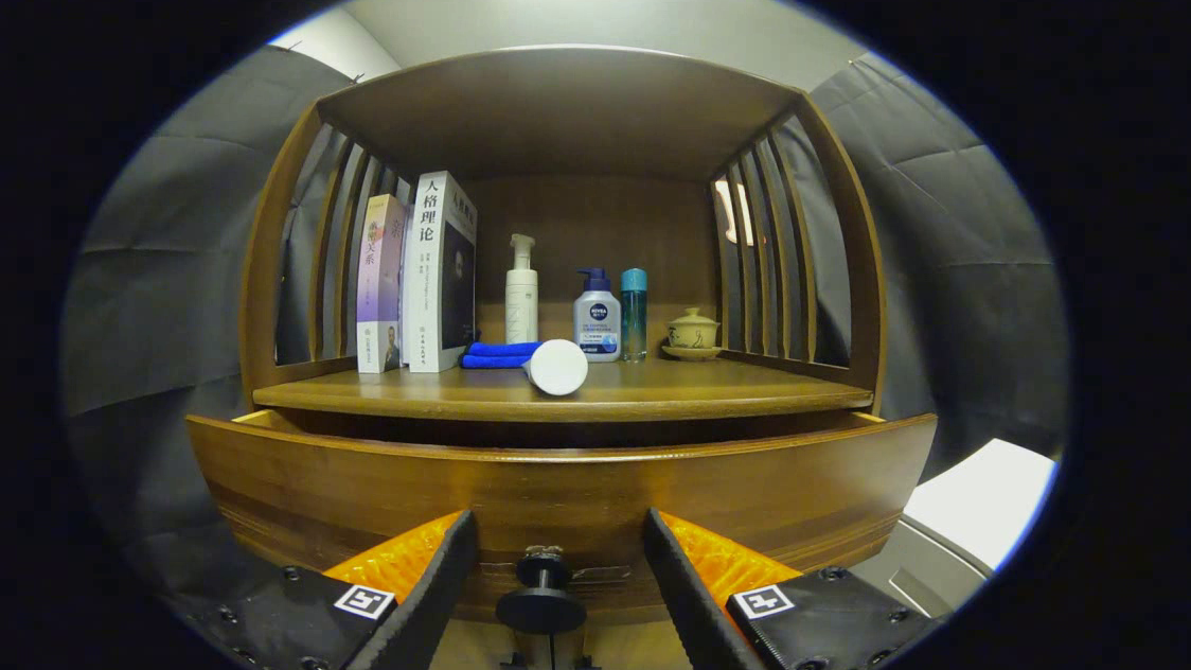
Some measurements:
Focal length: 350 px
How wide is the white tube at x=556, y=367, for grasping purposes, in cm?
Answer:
It's about 4 cm across.
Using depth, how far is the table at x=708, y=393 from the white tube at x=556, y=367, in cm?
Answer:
Just about 11 cm.
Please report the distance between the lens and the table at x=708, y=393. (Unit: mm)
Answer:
237 mm.
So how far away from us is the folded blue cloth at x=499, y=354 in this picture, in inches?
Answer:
The depth is 15 in.
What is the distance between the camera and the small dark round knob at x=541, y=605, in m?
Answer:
The depth is 0.11 m.
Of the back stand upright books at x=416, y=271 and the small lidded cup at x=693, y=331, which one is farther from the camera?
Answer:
The small lidded cup lies farther out.
